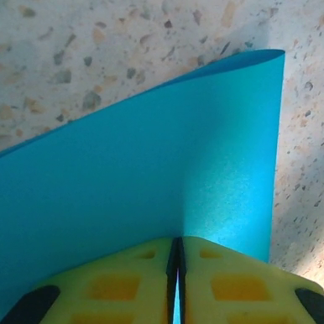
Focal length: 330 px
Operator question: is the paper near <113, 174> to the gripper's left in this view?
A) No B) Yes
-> B
